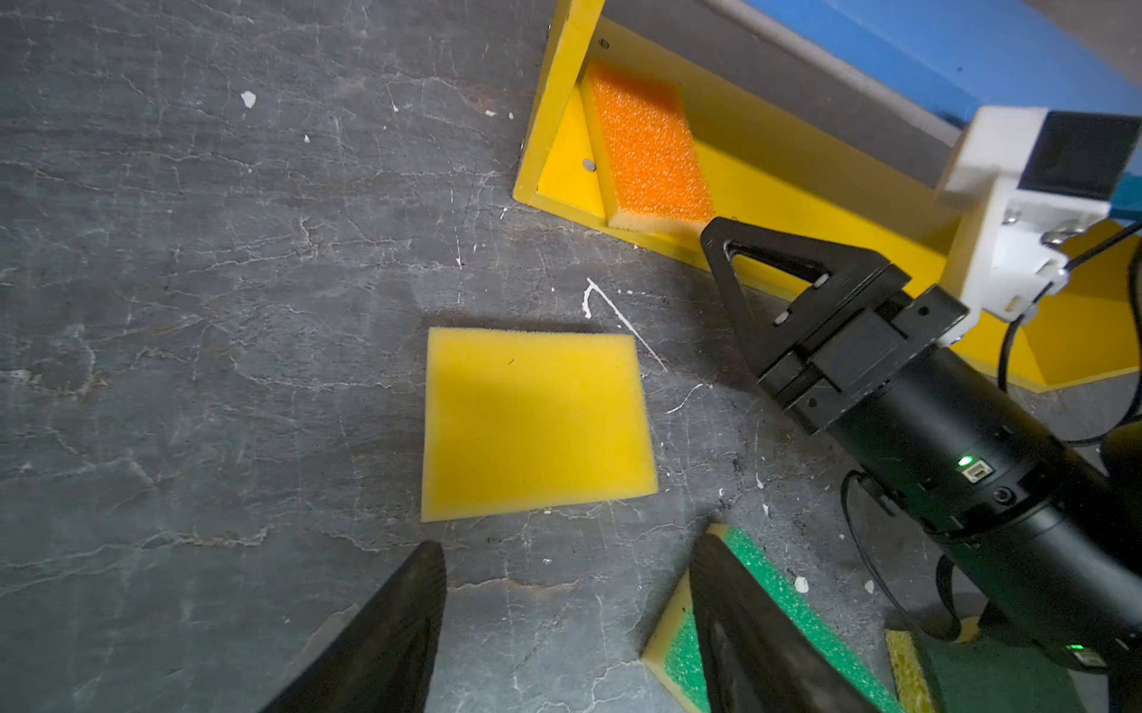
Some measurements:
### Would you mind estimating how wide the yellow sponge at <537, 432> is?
0.10 m

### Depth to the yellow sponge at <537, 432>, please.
0.17 m

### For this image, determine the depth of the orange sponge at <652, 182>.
0.25 m

